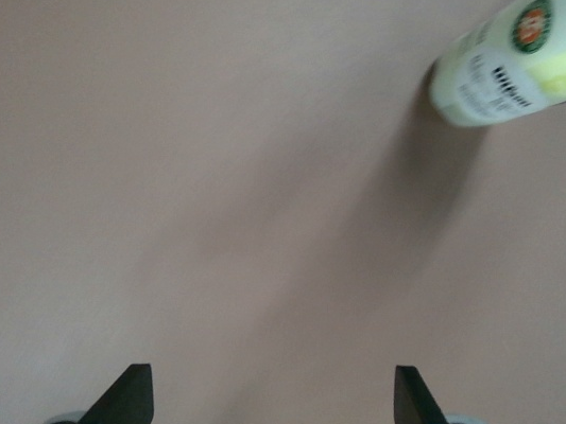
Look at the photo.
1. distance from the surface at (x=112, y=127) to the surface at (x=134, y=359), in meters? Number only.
0.169
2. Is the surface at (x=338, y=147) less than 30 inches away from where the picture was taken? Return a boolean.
True
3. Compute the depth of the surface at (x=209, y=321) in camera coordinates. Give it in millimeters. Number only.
311
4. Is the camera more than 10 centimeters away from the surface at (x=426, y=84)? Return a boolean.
True
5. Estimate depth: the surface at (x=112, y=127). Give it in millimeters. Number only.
298
